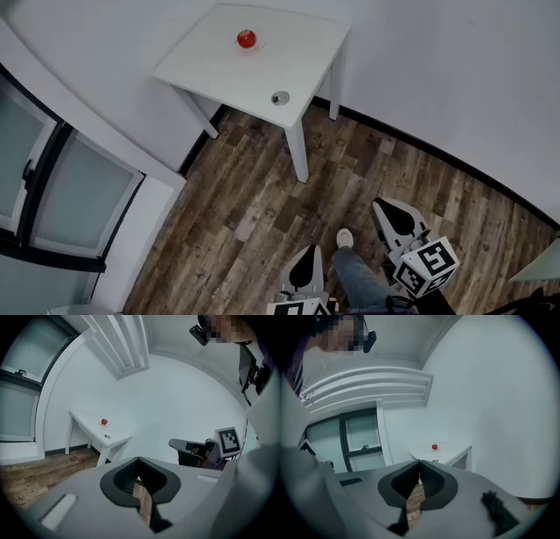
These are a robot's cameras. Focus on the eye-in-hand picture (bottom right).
The range from the camera to the apple at pixel (435, 447) is 88.6 cm.
Between the point at (464, 408) and the point at (416, 398), the one that lies farther from the camera is the point at (416, 398).
The estimated depth of the point at (398, 372) from the camera is 86.2 cm.
